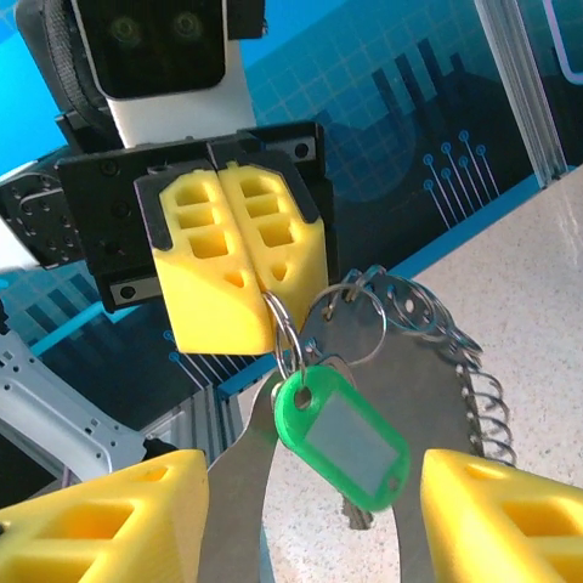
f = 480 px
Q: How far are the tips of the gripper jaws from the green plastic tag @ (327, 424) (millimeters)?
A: Distance is 28 mm.
